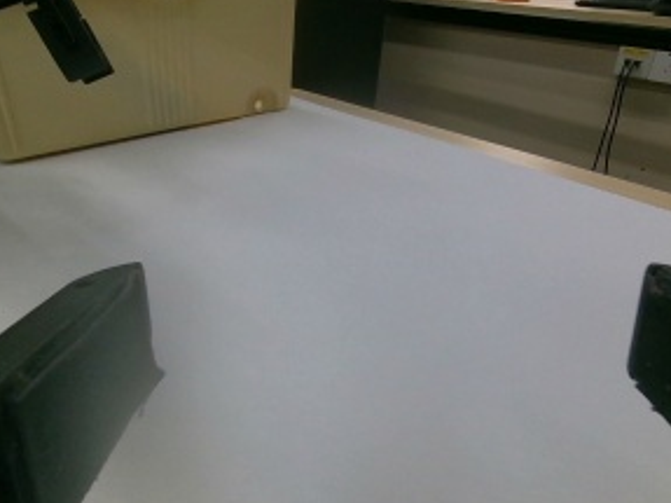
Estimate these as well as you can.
Of the spot at pixel [134, 298] and the spot at pixel [118, 164], the camera is closer to the spot at pixel [134, 298].
In camera coordinates, the cream bin near [143, 47] has a depth of 47.6 cm.
Of the spot at pixel [602, 307] and the spot at pixel [620, 155], the one with the larger depth is the spot at pixel [620, 155].
The z-distance from the camera to the spot at pixel [429, 80] is 173.9 cm.
The depth of the spot at pixel [134, 232] is 34.6 cm.
The distance between the lens and the spot at pixel [473, 190] is 41.7 cm.
The direct distance between the spot at pixel [602, 307] and the cream bin near [143, 47] works out to 44.2 cm.
Measured point to point, the spot at pixel [134, 232] and the spot at pixel [118, 164] are 13.9 cm apart.
